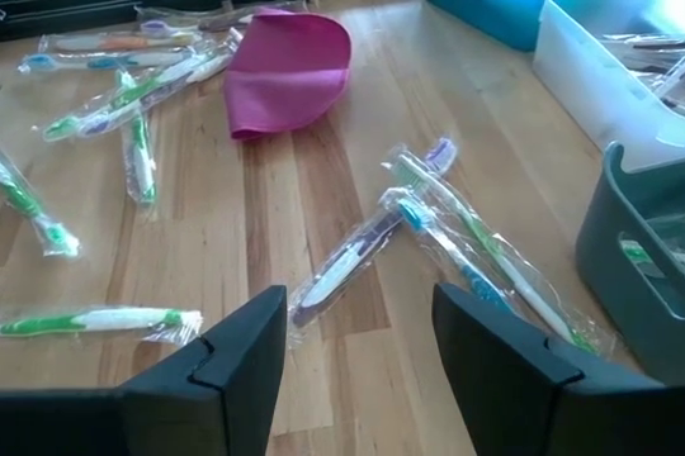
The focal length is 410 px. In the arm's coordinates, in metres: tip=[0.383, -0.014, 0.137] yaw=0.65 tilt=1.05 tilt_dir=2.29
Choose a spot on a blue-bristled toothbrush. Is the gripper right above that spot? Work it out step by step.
Blue-bristled toothbrush: pixel (414, 176)
Spot straight below the gripper: (377, 428)
Error right in the picture ≈ 0.040 m
Error up in the picture ≈ 0.168 m
Picture right, in the arm's axes = (cos(yaw), sin(yaw)) = (cos(0.65), sin(0.65)) = (0.796, 0.605)
Picture up, in the arm's axes = (-sin(yaw), cos(yaw)) = (-0.605, 0.796)
Move = error right × picture right + error up × picture up = 0.040 × (0.796, 0.605) + 0.168 × (-0.605, 0.796) = (-0.070, 0.158) m
New position = tip + move = (0.383, -0.014) + (-0.070, 0.158) = (0.313, 0.144) m
Length of the move = √((-0.070)² + 0.158²) = 0.173 m
Lined up (within 0.02 m)? 0.173 ≥ 0.02, so no
